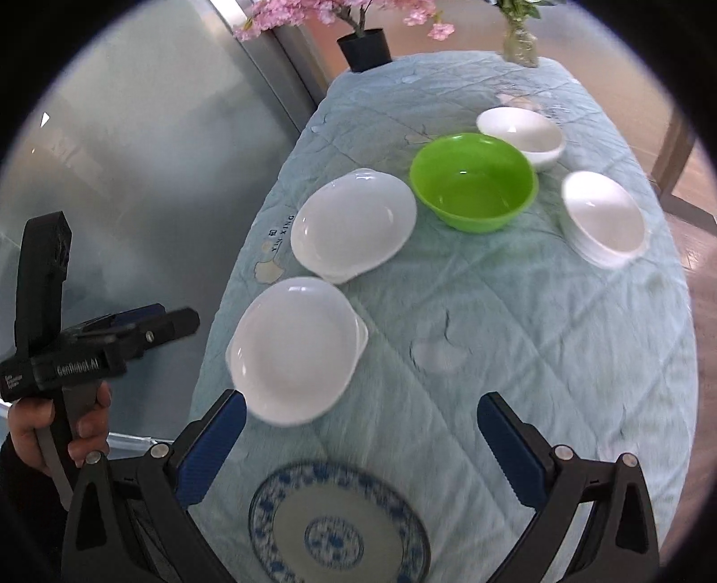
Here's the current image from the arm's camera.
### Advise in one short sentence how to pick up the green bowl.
Grip it gently by the rim and keep it level.

### At what distance from the camera does point column 531, row 417 appear?
about 18.1 cm

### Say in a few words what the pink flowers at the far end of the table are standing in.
a black pot

### What's the depth of the worktop at column 516, row 359 in this frame?
about 20.3 cm

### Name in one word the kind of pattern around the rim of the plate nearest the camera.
floral

